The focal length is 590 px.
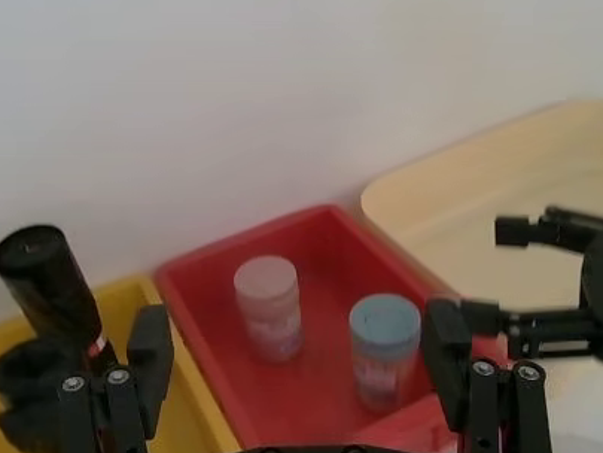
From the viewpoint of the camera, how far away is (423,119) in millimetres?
589

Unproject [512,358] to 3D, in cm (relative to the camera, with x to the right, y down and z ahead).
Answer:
(9.5, 5.9, 26.3)

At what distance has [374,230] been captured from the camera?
0.53 m

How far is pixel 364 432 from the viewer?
0.36m

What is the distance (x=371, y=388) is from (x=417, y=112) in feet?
0.93

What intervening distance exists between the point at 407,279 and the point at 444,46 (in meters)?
0.23

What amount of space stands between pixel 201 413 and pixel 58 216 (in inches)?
7.00

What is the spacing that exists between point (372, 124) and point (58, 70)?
283 mm

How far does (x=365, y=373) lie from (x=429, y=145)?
0.28 m

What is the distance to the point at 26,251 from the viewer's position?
378mm

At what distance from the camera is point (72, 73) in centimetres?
39.3

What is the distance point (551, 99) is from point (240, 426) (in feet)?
1.65

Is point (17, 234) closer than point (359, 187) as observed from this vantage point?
Yes

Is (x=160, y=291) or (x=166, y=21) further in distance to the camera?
(x=160, y=291)

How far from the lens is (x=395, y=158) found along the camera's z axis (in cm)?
59.0

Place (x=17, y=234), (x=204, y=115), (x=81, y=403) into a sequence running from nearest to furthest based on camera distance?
(x=81, y=403) < (x=17, y=234) < (x=204, y=115)

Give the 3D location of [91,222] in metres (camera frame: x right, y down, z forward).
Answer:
(-0.160, -0.003, 0.441)

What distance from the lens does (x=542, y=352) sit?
259mm

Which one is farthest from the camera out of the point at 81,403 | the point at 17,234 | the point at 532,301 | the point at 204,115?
the point at 532,301

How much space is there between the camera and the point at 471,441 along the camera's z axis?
13.4 cm

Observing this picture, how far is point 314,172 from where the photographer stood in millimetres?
542

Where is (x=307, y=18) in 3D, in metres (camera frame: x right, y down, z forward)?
(0.004, -0.163, 0.475)

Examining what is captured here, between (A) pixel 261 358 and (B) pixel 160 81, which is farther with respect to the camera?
(A) pixel 261 358
